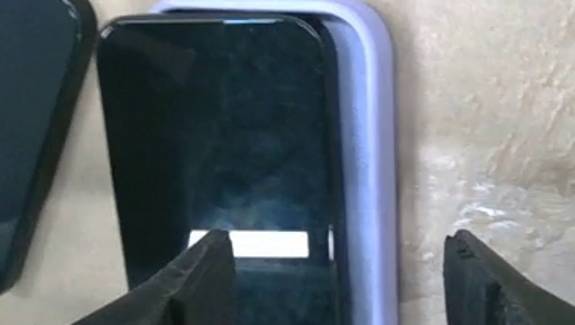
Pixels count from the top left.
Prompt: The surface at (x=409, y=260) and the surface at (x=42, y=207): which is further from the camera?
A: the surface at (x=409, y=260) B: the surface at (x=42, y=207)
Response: B: the surface at (x=42, y=207)

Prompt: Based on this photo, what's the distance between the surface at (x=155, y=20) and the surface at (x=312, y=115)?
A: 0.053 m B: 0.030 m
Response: A: 0.053 m

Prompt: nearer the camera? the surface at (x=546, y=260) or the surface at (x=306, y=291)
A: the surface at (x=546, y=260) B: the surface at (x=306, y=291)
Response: A: the surface at (x=546, y=260)

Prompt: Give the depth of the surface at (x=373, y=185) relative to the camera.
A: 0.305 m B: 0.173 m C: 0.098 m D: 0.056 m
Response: B: 0.173 m

